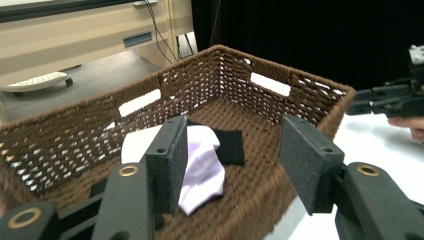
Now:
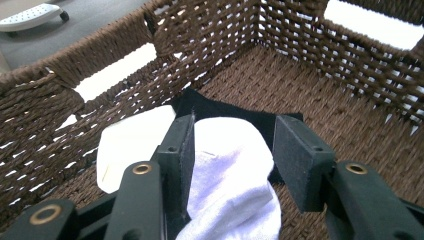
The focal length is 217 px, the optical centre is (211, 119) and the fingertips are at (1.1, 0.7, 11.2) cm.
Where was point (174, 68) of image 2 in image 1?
[169, 104]
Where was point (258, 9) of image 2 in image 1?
[219, 77]
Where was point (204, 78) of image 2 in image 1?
[186, 114]
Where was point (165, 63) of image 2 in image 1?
[165, 101]
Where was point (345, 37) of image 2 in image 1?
[261, 90]
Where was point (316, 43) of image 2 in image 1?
[250, 94]
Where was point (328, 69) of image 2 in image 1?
[259, 109]
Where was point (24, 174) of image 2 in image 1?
[81, 154]
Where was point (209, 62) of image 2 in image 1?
[190, 104]
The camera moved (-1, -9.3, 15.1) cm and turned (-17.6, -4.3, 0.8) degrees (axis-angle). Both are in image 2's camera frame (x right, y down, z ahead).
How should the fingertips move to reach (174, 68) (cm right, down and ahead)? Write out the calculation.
In image 1: (169, 104)
Lens distortion: small
With the camera's turn undone = (169, 104) rotated by (17.6, 4.3, -0.8) degrees = (183, 34)
Shift in y = 34 - 68 = -34 px
Pixels from centre = 34 - 119 = -85 px
Depth = (focal length * move down - pixels from centre * move ahead) / shift = (217 * (-9.3) - (-85) * 15.1) / (-34) = (-2018.1 - (-1283.5)) / (-34) = -734.6 / (-34) = 21.6 cm
Right of the camera = (x - centre x) * depth / focal length = (174 - 211) * 21.6 / 217 = -3.7 cm
Down from the camera = (y - centre y) * depth / focal length = (68 - 119) * 21.6 / 217 = -5.1 cm
Offset = (right, down, depth) - fingertips = (-3.7, -5.1, 21.6) - (1.1, 0.7, 11.2) = (-4.8, -5.8, 10.4) cm
Is that point where the fingertips would close? no
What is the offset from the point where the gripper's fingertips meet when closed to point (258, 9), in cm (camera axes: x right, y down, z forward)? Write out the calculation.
In image 1: (219, 77)
Lens distortion: small
With the camera's turn undone = (219, 77) rotated by (17.6, 4.3, -0.8) degrees = (236, 0)
Shift in x = 236 - 258 = -22 px
Pixels from centre = 236 - 211 = 25 px
Depth = (focal length * move right - pixels from centre * move ahead) / shift = (217 * (-1) - 25 * 15.1) / (-22) = (-217 - 377.5) / (-22) = -594.5 / (-22) = 27.0 cm
Right of the camera = (x - centre x) * depth / focal length = (258 - 211) * 27.0 / 217 = 5.8 cm
Down from the camera = (y - centre y) * depth / focal length = (9 - 119) * 27.0 / 217 = -13.7 cm
Offset = (right, down, depth) - fingertips = (5.8, -13.7, 27.0) - (1.1, 0.7, 11.2) = (4.7, -14.4, 15.8) cm
Is that point where the fingertips would close? no
